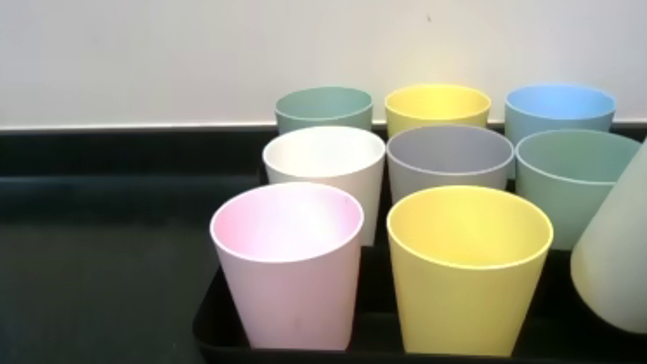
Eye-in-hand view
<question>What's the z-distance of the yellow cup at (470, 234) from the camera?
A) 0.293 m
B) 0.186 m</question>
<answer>A</answer>
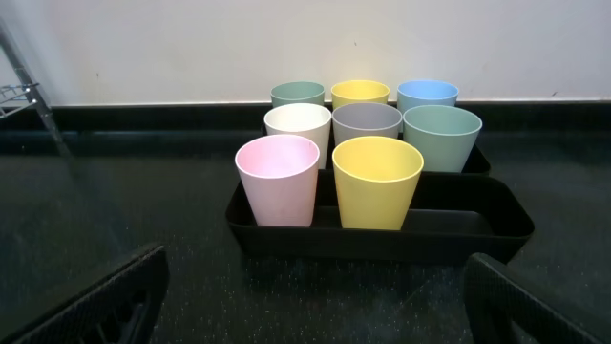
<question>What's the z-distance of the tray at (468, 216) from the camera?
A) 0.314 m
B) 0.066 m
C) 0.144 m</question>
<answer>A</answer>
